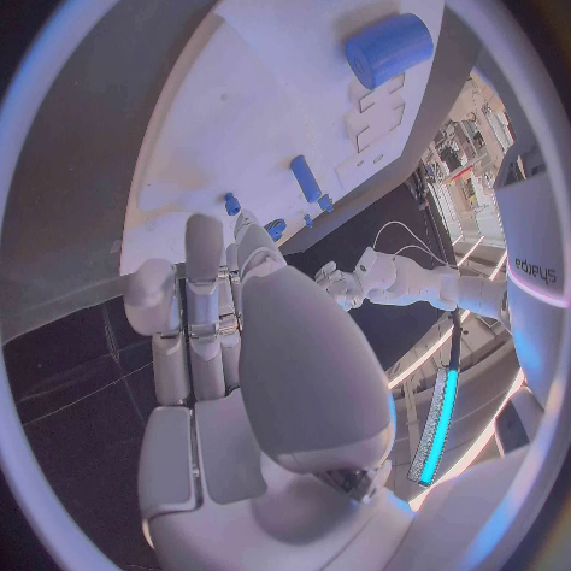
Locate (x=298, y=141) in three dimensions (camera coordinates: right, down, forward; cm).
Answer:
(1.3, -11.1, 13.4)

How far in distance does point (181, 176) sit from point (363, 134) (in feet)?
0.597

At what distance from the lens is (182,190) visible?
103mm

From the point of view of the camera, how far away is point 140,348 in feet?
1.728

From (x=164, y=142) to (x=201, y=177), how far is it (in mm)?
43

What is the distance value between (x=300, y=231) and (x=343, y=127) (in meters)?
0.347

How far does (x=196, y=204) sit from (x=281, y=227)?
7.67 inches

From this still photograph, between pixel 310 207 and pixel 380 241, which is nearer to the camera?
pixel 310 207

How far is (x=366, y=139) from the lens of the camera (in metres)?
0.149

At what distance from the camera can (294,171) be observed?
0.491 ft

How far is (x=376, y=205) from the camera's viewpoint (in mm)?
699

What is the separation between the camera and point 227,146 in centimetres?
9.7

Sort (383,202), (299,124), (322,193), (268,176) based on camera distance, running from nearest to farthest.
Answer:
(299,124) < (268,176) < (322,193) < (383,202)

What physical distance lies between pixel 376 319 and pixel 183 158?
1243mm

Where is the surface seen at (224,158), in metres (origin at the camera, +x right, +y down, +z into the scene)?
(-0.046, -0.078, 0.106)

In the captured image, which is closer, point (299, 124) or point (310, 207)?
point (299, 124)

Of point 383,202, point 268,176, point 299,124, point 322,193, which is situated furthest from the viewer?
point 383,202

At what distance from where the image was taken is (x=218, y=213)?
0.536ft

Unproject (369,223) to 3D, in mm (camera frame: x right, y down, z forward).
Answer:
(414, -243, 725)

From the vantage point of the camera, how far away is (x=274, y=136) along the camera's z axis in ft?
0.377

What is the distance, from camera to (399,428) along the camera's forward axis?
183.4cm

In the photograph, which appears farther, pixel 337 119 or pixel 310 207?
pixel 310 207

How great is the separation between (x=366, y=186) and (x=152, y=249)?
488mm
